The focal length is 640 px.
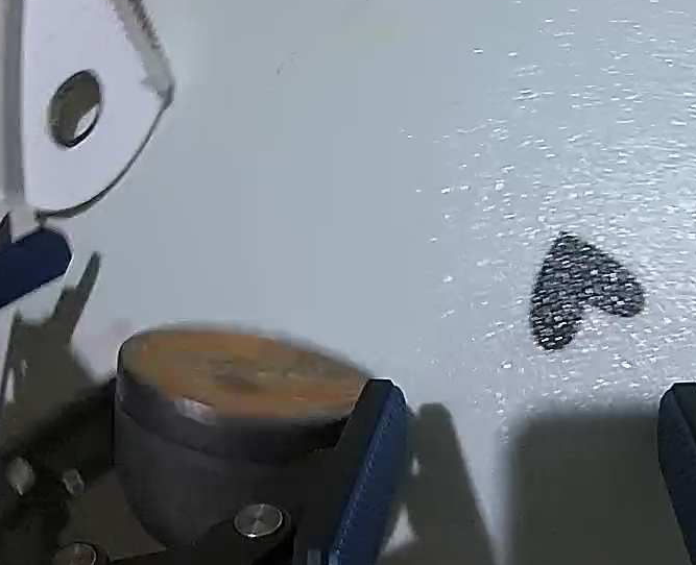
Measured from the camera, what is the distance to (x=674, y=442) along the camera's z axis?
9.3 centimetres

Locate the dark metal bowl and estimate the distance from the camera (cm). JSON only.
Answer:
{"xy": [234, 420], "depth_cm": 11.2}

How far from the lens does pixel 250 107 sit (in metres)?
0.190

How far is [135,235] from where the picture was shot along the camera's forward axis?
21.3 centimetres

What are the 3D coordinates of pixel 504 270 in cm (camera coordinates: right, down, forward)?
(3.5, -0.3, 14.1)

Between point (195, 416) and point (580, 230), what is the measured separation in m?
0.088

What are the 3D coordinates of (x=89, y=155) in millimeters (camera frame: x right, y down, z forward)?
(-100, -44, 227)

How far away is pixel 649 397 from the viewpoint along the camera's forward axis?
120 millimetres

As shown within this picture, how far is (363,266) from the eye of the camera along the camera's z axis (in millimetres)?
161

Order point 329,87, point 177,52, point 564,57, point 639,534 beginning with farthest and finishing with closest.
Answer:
point 177,52 > point 329,87 > point 564,57 > point 639,534

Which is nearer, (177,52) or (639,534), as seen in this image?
(639,534)

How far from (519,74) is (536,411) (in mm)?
79

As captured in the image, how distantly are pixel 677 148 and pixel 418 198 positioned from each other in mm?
62

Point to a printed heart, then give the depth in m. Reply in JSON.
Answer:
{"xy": [583, 290], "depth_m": 0.130}

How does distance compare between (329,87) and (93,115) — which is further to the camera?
(93,115)

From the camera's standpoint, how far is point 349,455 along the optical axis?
9.3 centimetres

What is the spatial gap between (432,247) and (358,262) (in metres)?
0.021

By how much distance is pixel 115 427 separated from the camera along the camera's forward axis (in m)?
0.136

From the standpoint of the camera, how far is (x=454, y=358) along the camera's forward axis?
0.145m
